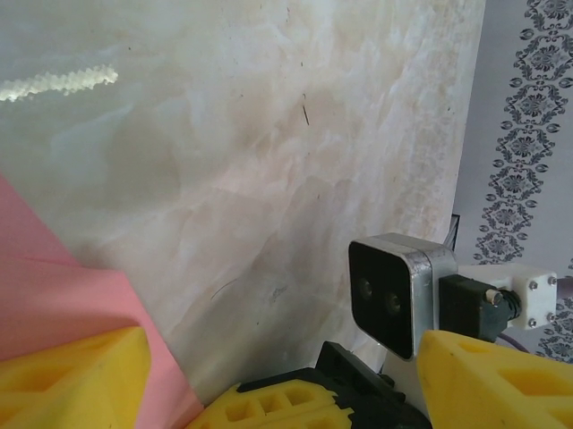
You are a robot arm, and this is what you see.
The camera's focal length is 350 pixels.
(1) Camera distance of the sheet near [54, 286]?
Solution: 77 millimeters
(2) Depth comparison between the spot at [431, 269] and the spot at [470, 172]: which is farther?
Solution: The spot at [470, 172]
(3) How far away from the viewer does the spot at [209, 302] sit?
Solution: 122 millimeters
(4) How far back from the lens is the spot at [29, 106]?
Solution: 66 millimeters
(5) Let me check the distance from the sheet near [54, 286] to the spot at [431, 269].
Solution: 106 millimeters
